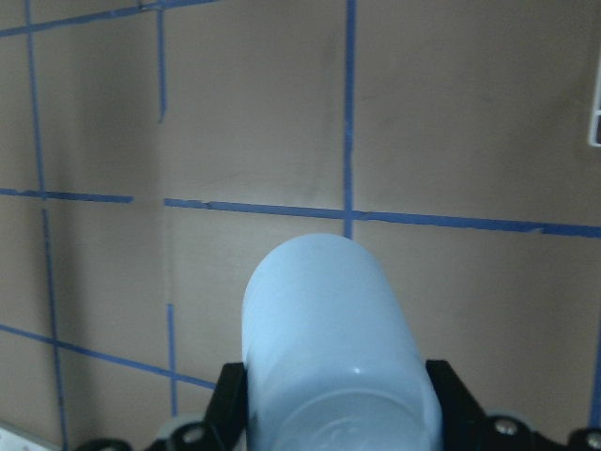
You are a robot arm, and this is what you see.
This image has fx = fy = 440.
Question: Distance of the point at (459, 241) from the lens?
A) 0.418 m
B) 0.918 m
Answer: A)

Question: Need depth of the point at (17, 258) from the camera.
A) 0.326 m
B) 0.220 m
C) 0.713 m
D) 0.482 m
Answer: C)

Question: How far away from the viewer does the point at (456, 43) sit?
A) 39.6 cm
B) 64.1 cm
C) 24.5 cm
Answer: A)

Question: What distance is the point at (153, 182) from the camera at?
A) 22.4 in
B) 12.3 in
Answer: A)

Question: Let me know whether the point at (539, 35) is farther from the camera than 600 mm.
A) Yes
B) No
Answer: B)

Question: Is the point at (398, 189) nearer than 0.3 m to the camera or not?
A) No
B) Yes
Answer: A)

